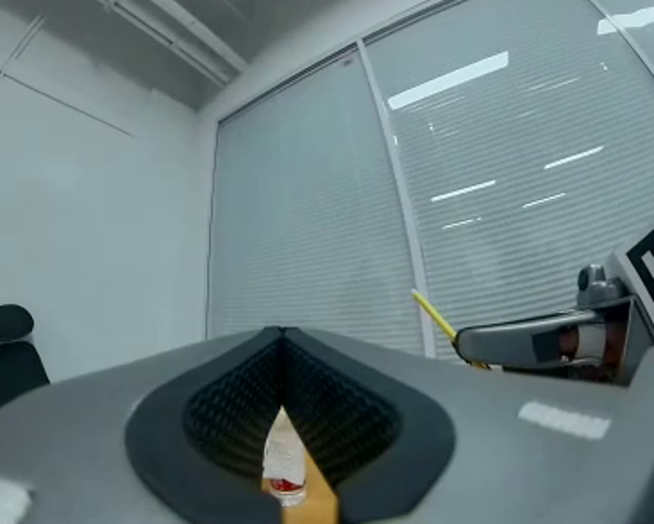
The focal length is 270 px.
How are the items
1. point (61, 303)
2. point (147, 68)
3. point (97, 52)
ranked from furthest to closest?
1. point (147, 68)
2. point (97, 52)
3. point (61, 303)

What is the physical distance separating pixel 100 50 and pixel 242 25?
3.804 feet

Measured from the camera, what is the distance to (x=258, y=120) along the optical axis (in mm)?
1364

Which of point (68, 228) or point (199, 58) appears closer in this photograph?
point (68, 228)

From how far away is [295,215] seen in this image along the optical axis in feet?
3.843

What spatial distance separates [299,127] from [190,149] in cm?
91.8

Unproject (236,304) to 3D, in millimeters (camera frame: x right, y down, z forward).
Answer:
(-428, 217, 1267)

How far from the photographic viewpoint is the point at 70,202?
36.31 inches

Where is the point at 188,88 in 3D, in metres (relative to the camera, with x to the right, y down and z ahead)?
(-1.056, -1.334, 1.627)

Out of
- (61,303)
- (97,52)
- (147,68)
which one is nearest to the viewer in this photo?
(61,303)

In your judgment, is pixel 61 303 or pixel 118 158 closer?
pixel 61 303

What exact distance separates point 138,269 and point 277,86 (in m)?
1.303

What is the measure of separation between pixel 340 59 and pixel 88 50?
60.99 inches

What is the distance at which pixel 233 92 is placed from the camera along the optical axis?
58.93 inches

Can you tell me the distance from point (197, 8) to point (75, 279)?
7.103ft

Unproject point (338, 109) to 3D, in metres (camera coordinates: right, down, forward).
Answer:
(0.073, -0.696, 1.126)

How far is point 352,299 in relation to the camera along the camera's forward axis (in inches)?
39.97

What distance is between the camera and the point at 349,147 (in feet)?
3.565

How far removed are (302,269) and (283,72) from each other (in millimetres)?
1147

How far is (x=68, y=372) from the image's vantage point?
0.875 metres

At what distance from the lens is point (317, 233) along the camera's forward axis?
1.114 meters

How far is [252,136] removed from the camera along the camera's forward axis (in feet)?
4.485

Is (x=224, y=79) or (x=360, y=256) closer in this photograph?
(x=360, y=256)
